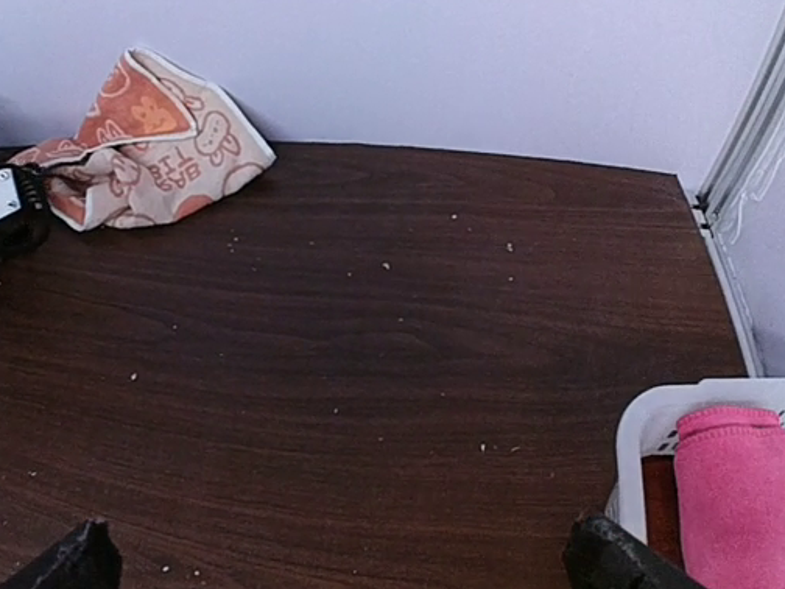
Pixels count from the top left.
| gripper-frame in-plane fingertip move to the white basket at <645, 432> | Right by 0.168 m and down by 0.092 m |
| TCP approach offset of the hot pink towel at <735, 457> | 0.087 m |
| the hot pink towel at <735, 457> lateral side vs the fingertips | Right |
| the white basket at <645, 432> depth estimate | 0.248 m |
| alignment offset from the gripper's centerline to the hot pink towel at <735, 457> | Right by 0.200 m and down by 0.080 m |
